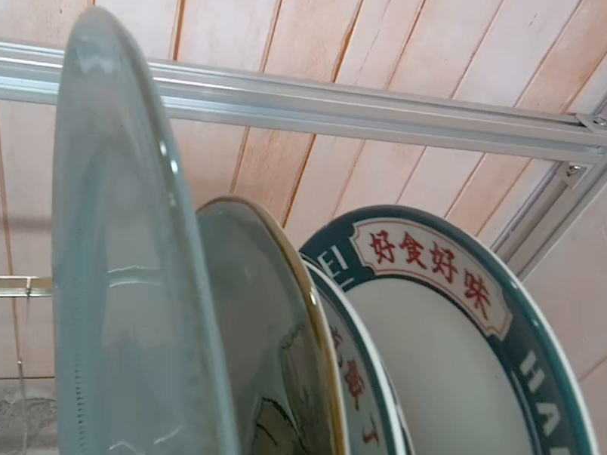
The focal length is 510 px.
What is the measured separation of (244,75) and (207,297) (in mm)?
361

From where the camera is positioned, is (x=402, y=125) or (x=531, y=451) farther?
(x=402, y=125)

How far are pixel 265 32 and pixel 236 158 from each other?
0.111 meters

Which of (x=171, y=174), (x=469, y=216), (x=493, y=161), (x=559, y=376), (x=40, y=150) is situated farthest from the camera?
(x=469, y=216)

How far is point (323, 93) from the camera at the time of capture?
0.436 meters

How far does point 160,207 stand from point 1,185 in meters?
0.424

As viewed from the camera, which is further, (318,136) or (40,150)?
(318,136)

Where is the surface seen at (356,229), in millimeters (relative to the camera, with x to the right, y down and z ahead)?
(21, 1, 232)

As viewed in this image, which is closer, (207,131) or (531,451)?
(531,451)

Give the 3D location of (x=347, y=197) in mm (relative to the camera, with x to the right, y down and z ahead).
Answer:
(40, -28, 547)

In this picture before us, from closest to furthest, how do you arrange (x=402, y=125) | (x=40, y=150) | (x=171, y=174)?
(x=171, y=174) < (x=40, y=150) < (x=402, y=125)

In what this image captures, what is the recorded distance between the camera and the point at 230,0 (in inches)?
15.50

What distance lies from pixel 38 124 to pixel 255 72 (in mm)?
186

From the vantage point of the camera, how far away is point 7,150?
405 mm

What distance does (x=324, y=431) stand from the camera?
0.390 feet

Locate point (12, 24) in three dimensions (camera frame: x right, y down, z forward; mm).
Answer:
(-215, -140, 352)

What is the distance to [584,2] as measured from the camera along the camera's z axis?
18.86 inches

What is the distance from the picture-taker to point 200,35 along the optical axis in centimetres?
40.2

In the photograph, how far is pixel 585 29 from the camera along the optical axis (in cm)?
49.6

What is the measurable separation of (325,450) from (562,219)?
551 millimetres

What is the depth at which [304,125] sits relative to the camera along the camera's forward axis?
0.434 meters

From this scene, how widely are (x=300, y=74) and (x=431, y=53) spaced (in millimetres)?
115

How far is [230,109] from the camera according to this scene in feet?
1.329
